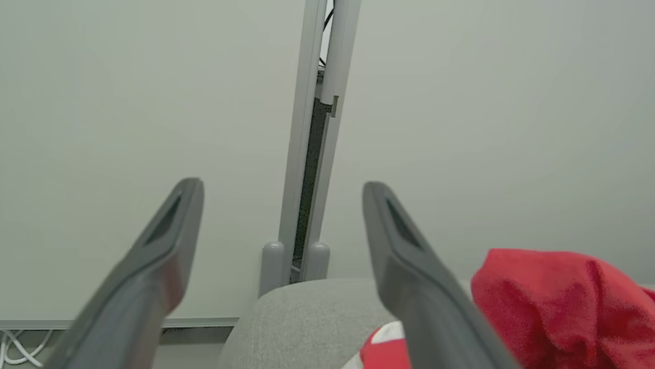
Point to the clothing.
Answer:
[556, 349]

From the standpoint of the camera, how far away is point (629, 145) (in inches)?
31.35

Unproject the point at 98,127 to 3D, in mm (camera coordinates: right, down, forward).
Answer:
(-334, -83, 557)

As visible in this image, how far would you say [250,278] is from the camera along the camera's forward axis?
72.9 cm

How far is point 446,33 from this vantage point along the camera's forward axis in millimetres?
627

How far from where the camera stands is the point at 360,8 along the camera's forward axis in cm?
58.3

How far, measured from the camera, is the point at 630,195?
851mm

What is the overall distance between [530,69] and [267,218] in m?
0.50

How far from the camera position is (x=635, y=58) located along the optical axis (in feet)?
2.36

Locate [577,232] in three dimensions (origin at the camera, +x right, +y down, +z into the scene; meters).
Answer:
(0.502, 0.097, 0.863)

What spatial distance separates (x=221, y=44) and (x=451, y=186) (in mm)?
463

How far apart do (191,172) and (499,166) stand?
535mm

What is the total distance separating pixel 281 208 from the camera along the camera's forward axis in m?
0.69

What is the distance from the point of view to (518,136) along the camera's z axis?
2.403 feet

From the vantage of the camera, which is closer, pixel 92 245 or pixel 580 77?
pixel 92 245

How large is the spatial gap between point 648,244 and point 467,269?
16.90 inches

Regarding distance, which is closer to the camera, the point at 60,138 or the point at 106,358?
the point at 106,358

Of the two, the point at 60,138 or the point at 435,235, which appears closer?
the point at 60,138
